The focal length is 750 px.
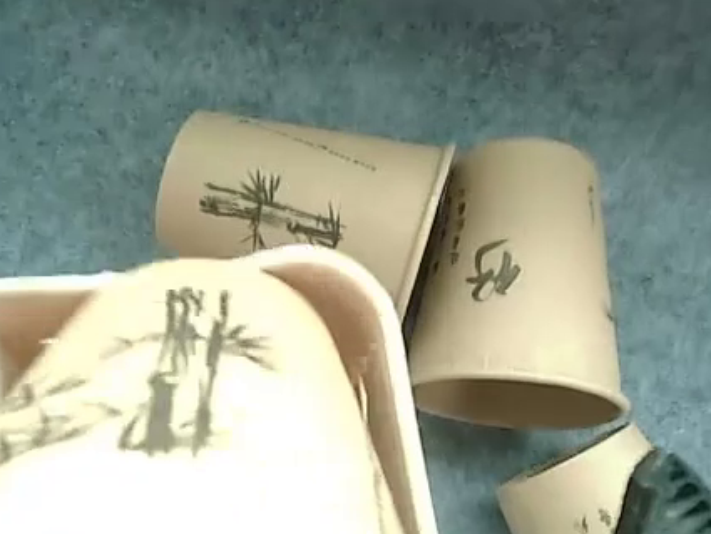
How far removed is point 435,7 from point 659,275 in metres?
0.147

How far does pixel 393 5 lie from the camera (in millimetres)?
333

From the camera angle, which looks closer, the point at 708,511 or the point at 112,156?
the point at 708,511

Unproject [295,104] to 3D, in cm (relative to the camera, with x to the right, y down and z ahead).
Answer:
(-2.5, -6.7, 31.5)

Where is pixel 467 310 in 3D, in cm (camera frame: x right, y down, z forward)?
(3.5, 1.4, 23.9)

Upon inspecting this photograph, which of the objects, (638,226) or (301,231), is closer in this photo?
(301,231)

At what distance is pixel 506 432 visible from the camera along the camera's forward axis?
28.5 centimetres

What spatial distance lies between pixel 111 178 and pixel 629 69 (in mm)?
222

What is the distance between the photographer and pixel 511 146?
0.261 m

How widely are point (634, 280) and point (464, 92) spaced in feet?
0.341

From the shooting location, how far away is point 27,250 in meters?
0.286

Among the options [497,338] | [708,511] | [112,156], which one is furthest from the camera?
[112,156]

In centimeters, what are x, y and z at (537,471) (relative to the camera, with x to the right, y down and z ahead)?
(6.1, 6.8, 25.0)

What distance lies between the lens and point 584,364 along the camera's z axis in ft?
0.725

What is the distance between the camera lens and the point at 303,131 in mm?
256

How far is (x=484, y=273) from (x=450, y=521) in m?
0.096

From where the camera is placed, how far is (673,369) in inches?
11.78

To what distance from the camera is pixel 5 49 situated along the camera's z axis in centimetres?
30.9

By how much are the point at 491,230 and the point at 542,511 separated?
9.2 cm

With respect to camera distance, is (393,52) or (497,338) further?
(393,52)

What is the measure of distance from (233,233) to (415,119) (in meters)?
0.110

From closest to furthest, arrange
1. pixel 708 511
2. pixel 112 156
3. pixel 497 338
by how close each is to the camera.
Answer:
pixel 708 511 < pixel 497 338 < pixel 112 156

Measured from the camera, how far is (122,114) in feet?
1.005
